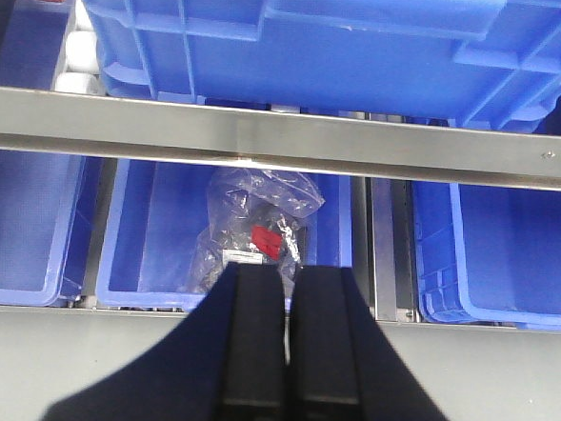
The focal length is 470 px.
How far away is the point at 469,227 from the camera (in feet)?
3.10

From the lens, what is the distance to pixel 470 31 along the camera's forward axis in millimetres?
227

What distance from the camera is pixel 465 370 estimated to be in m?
1.00

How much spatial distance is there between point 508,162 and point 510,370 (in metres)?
0.80

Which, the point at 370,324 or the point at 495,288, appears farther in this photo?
the point at 495,288

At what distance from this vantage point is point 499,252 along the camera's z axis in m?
0.94

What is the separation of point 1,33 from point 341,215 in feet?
1.71

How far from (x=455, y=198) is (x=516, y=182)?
364mm

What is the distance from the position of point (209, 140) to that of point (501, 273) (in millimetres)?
777

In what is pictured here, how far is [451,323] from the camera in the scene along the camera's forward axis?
0.89m

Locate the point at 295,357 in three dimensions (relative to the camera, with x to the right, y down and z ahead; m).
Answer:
(0.003, 0.027, 0.086)

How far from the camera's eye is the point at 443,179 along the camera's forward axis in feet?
1.30

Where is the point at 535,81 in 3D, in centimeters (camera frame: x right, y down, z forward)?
(15.5, -7.8, 28.7)

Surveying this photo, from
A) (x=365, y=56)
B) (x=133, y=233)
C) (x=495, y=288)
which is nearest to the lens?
(x=365, y=56)

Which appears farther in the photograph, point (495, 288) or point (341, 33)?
point (495, 288)

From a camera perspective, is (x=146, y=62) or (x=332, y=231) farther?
(x=332, y=231)

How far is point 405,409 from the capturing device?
7.3 cm

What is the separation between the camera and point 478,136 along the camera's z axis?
0.33 metres

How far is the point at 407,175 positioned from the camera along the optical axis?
39.5 centimetres

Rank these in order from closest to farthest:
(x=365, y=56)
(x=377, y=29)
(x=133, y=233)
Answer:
(x=377, y=29)
(x=365, y=56)
(x=133, y=233)

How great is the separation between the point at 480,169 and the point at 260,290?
0.32m

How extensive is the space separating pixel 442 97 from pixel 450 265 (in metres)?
0.50

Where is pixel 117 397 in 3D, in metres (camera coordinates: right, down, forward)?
(-0.023, 0.026, 0.068)
